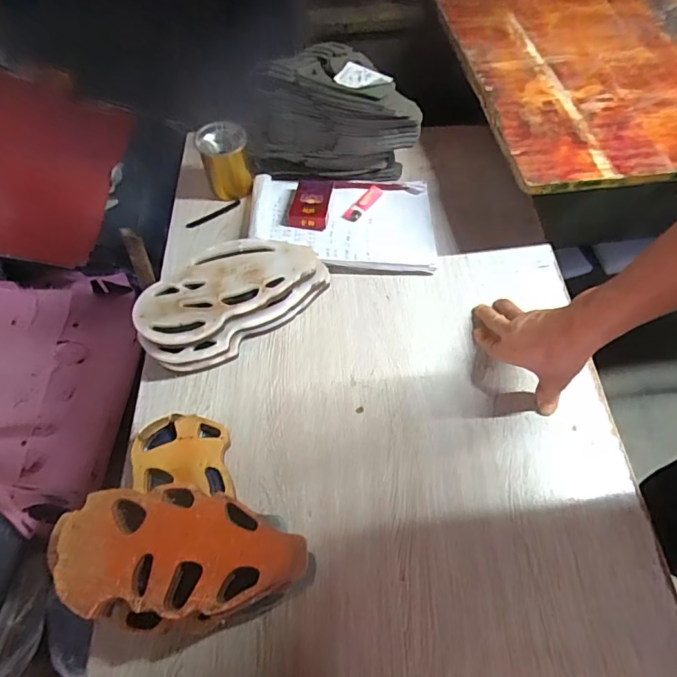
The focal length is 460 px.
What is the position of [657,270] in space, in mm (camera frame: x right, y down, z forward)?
(279, -59, 406)

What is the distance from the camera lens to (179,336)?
1.785 ft

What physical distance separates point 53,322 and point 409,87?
1147mm

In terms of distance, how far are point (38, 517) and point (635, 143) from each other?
1.327m

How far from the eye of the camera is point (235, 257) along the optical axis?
0.596m

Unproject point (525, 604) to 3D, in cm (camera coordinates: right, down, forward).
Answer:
(18.7, 26.7, 46.6)

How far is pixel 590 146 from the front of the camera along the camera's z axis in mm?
611

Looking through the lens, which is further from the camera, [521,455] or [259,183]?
[259,183]

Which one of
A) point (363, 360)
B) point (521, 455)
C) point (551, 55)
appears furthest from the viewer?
point (551, 55)

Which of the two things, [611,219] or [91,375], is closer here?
[91,375]

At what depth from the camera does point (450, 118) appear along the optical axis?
929 mm

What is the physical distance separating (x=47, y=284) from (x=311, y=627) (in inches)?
49.33

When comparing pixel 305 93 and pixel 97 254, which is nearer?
pixel 305 93

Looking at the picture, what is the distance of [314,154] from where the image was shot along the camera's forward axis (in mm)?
723

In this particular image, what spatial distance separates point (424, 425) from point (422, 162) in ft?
1.584

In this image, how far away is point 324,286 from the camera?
2.079 ft

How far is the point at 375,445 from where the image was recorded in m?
0.548

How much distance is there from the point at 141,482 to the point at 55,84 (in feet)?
5.186

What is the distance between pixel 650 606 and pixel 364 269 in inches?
19.47

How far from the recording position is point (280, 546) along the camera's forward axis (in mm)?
393

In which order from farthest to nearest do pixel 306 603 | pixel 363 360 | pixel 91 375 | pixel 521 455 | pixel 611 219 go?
pixel 611 219 → pixel 91 375 → pixel 363 360 → pixel 521 455 → pixel 306 603

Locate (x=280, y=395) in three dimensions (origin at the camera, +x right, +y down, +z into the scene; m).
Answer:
(-0.073, 0.071, 0.579)

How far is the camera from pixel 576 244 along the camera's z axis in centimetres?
152.1
